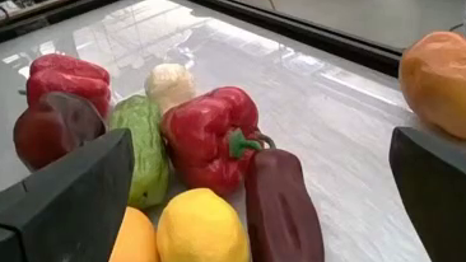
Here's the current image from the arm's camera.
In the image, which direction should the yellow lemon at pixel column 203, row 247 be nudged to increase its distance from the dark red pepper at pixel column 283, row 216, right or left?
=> Left.
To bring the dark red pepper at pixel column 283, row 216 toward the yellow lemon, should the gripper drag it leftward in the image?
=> Yes.
